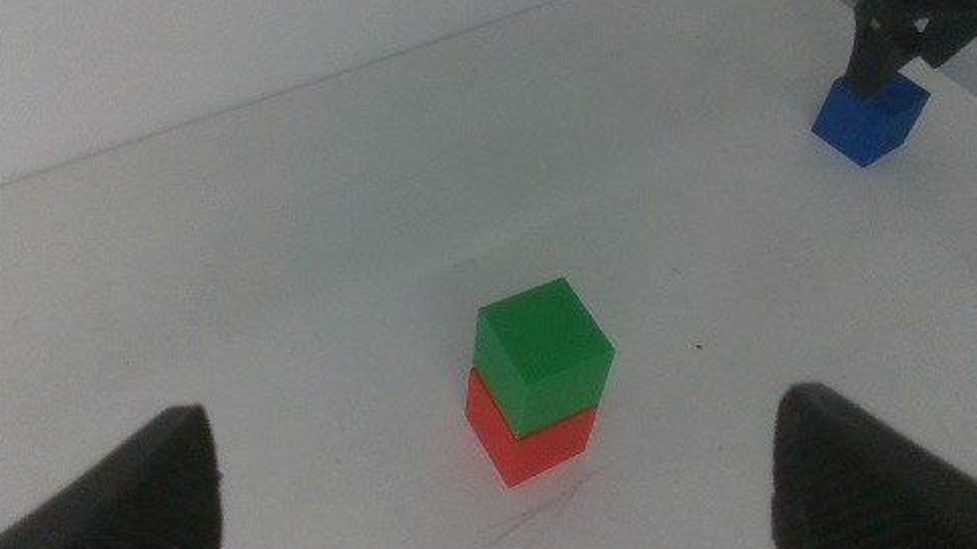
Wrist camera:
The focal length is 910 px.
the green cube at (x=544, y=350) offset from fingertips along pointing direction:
0.290 metres
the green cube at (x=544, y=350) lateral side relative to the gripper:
right
